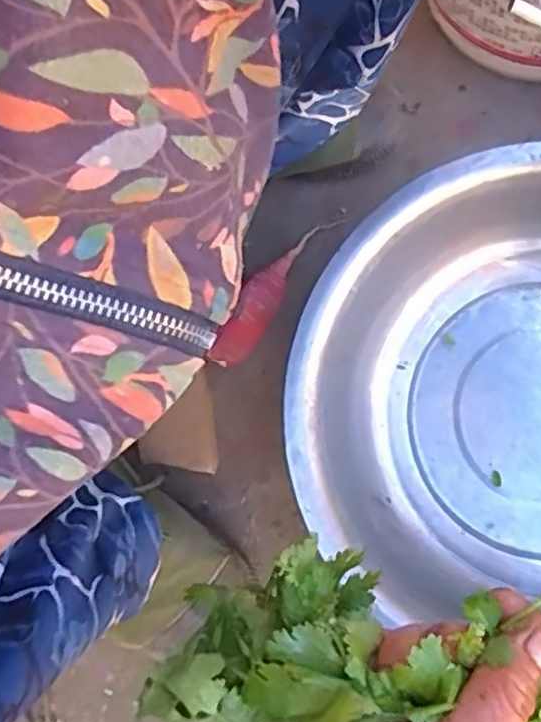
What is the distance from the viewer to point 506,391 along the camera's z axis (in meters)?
0.470

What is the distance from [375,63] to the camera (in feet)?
0.895

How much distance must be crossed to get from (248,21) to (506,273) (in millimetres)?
354

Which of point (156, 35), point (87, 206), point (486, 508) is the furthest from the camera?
point (486, 508)

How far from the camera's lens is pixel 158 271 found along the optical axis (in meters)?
0.217

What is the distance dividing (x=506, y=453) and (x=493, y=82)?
1.037 ft

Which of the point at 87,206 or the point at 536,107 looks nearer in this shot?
the point at 87,206

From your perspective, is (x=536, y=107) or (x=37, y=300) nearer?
(x=37, y=300)

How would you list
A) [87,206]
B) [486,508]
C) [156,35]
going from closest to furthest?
[156,35]
[87,206]
[486,508]

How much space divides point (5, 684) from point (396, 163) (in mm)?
426

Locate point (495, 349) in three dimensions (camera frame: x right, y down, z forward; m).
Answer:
(0.178, -0.011, 0.478)

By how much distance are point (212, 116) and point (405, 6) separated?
110 mm

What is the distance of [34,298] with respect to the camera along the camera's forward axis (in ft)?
0.682

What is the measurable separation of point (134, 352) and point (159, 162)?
0.190 ft

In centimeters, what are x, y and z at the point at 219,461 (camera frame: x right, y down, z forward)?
(-3.0, 7.3, 52.8)

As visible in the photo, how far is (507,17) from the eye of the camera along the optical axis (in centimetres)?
44.6

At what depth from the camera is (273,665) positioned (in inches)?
9.08

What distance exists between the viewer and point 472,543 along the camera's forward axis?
0.454 metres

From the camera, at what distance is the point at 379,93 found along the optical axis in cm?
51.1

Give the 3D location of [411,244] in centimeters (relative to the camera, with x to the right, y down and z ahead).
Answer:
(10.3, -8.5, 44.3)

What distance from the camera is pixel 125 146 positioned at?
0.622 ft

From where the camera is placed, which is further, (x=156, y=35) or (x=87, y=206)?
(x=87, y=206)

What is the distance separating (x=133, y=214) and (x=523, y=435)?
36.0 centimetres
